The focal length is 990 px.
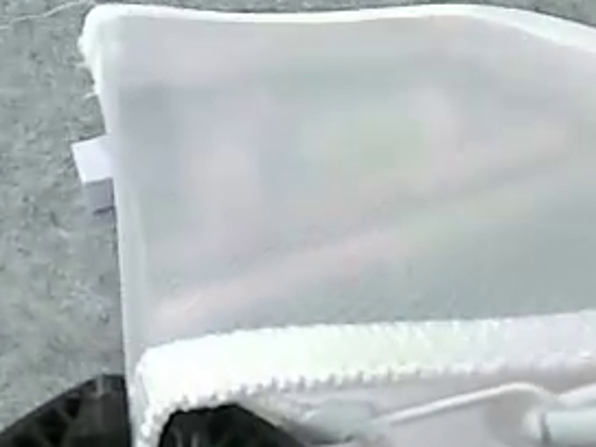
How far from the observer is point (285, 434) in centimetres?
11.6

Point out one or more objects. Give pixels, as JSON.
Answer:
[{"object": "pouch", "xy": [439, 213]}]

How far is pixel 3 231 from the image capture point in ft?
0.928

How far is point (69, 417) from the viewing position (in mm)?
121

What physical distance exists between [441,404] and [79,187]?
0.596 feet

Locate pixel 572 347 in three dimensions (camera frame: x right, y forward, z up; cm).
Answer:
(3.6, 13.6, -1.6)

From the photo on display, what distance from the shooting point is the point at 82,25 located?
0.329m

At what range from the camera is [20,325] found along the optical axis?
0.872 ft

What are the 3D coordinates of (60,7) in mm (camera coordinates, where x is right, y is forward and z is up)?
(-81, 333, 73)

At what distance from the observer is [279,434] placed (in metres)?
0.116

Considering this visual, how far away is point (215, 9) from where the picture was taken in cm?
33.5

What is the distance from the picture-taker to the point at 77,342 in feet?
0.864
